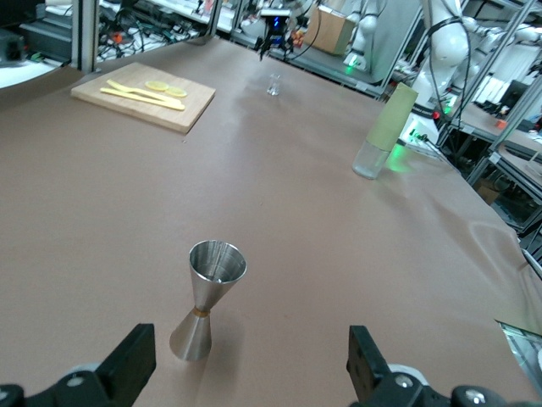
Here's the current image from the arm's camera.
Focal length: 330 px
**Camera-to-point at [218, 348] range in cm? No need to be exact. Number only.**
33

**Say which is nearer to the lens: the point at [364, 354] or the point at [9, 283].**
point at [364, 354]

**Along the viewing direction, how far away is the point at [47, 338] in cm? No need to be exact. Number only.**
28

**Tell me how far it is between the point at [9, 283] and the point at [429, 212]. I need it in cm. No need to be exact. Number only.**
80

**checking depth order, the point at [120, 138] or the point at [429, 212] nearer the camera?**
point at [120, 138]

